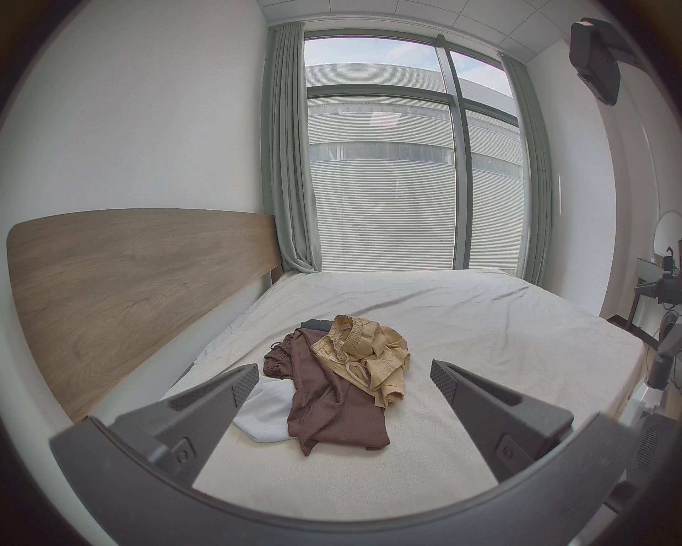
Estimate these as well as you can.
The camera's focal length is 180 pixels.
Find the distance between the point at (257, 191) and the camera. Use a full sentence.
The estimated depth of the point at (257, 191) from the camera is 1186 mm.

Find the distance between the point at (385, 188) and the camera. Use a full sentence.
The estimated depth of the point at (385, 188) from the camera is 1474 mm.

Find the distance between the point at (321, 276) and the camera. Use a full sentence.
The estimated depth of the point at (321, 276) from the camera is 1389 mm.

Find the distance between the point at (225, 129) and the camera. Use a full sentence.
The estimated depth of the point at (225, 129) from the camera is 733 mm.

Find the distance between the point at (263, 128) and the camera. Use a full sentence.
The estimated depth of the point at (263, 128) from the camera is 1151 mm.

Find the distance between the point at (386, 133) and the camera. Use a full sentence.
The estimated depth of the point at (386, 133) from the camera is 1345 mm.

